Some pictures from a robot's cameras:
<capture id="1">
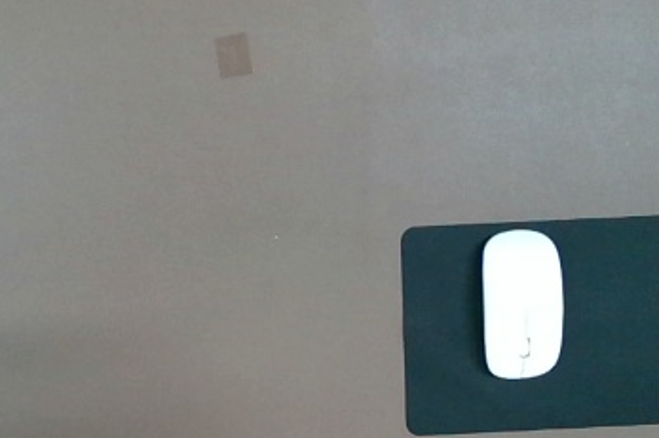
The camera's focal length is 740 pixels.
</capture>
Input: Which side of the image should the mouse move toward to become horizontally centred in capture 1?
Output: left
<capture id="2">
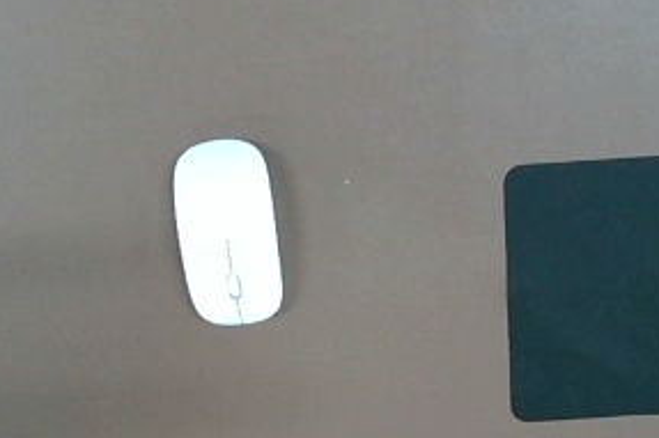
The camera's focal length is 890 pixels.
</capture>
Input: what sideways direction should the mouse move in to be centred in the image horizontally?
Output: right
